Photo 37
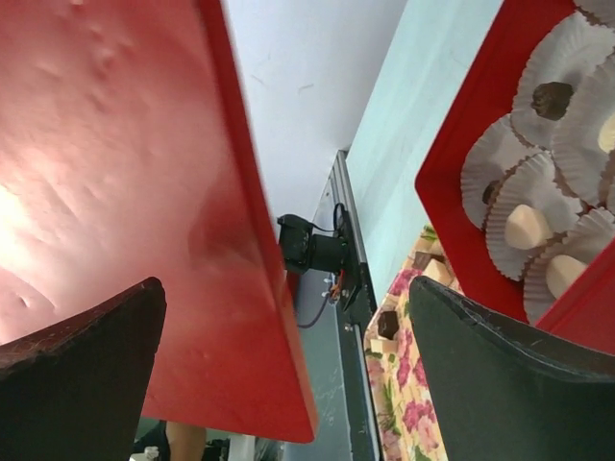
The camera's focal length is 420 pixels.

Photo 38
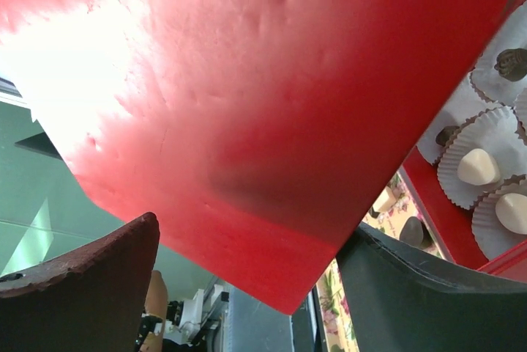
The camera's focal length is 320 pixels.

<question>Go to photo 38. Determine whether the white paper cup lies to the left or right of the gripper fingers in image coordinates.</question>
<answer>right</answer>
